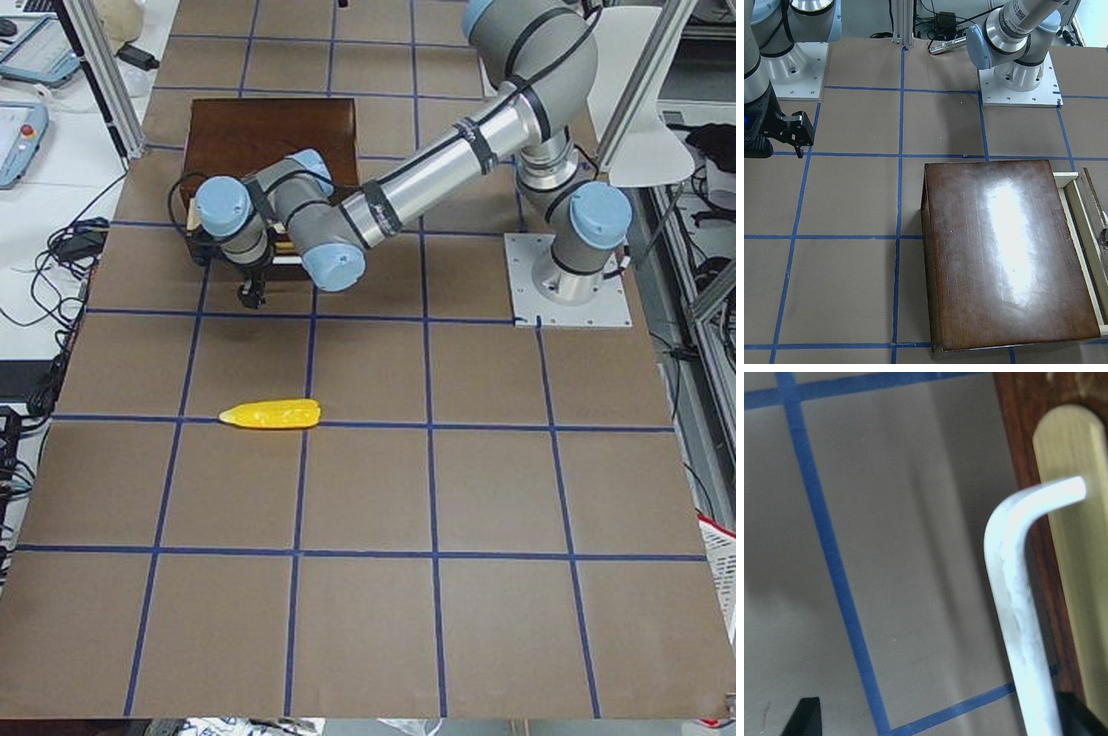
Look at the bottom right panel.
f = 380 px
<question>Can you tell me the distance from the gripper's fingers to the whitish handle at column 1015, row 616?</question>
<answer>approximately 5.6 cm</answer>
